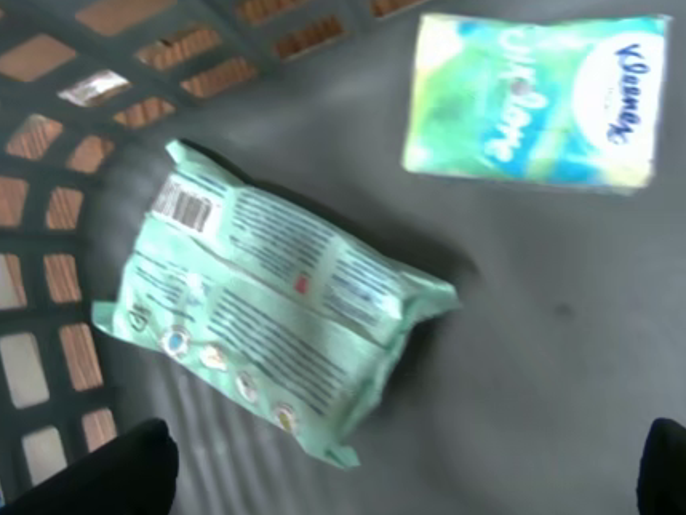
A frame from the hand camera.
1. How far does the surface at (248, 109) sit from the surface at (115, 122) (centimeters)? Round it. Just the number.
5
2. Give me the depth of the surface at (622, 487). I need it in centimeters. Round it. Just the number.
17
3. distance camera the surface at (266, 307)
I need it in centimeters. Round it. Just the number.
19
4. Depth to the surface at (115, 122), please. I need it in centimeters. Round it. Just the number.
21
